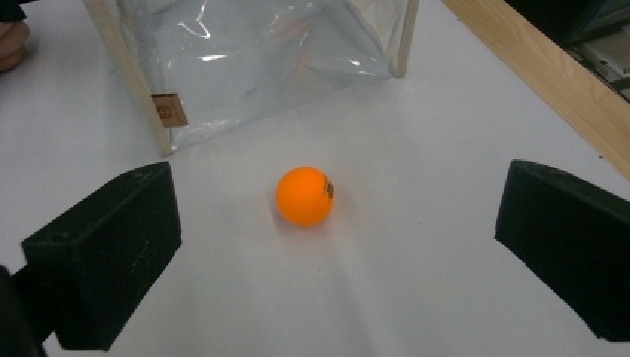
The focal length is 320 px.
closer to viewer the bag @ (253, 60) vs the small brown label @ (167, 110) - The small brown label
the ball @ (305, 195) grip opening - 3.9 centimeters
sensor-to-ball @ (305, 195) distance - 20.8 centimeters
